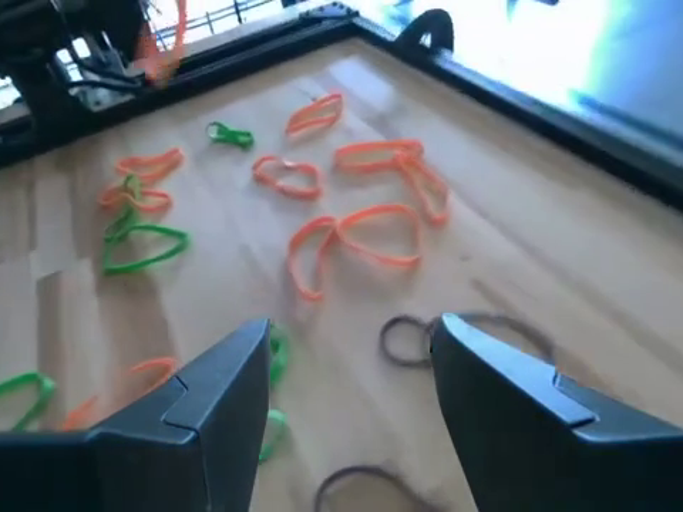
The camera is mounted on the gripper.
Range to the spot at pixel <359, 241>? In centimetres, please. 32.5 cm
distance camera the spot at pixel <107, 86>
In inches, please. 20.5 in
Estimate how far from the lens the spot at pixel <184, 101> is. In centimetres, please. 52.8 cm
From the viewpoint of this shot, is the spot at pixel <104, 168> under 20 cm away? No
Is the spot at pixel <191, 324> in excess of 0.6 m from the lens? No
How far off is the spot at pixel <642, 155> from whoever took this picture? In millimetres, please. 321 mm
